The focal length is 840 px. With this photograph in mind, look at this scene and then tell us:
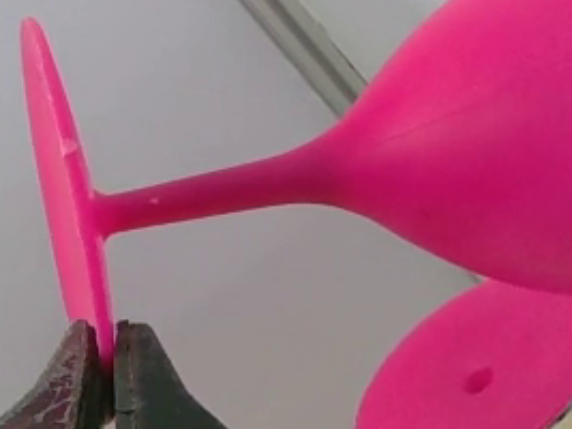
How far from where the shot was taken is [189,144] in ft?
2.305

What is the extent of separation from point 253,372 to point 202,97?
0.796ft

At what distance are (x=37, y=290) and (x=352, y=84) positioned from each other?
31.3 cm

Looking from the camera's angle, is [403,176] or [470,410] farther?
[470,410]

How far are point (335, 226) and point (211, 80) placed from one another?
16.5 cm

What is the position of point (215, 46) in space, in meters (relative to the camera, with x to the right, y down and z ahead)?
(-0.060, -0.139, 0.698)

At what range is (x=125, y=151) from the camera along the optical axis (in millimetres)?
689

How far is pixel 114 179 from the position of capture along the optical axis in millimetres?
690

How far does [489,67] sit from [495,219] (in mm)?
26

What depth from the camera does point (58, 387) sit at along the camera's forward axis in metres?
0.106

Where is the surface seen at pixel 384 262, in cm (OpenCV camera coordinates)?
(8.3, 4.2, 75.9)

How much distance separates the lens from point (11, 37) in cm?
65.5

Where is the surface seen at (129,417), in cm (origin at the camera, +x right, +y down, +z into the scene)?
(-1.8, 2.4, 9.7)

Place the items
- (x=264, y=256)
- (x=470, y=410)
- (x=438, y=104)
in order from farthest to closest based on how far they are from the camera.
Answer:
(x=264, y=256) > (x=470, y=410) > (x=438, y=104)

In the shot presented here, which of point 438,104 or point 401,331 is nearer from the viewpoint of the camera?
point 438,104

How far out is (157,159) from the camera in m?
0.697

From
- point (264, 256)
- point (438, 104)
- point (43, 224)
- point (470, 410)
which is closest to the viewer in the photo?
point (438, 104)

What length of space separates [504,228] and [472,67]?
2.9 cm

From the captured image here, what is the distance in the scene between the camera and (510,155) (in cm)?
15.0

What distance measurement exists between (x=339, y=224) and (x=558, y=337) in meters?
0.522

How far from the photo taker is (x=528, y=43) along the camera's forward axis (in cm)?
15.0

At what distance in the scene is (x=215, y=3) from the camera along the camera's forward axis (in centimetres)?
69.3
